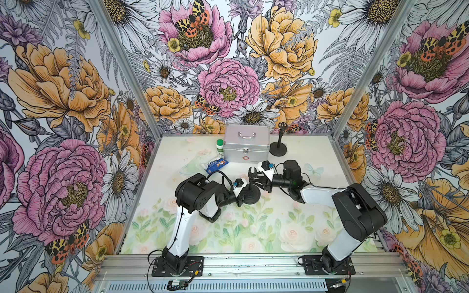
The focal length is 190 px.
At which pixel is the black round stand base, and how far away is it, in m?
(273, 148), 1.157 m
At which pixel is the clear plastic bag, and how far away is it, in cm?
(197, 166), 107.6 cm
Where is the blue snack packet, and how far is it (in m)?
(214, 166), 1.051 m
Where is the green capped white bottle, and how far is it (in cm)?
(219, 144), 105.6 cm
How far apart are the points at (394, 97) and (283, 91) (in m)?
0.494
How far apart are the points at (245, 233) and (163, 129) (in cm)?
84.9
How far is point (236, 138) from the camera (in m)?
1.015
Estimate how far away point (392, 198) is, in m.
0.820
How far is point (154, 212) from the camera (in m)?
0.902
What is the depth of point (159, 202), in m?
0.939
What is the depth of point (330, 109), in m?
1.133
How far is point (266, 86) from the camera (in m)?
1.010
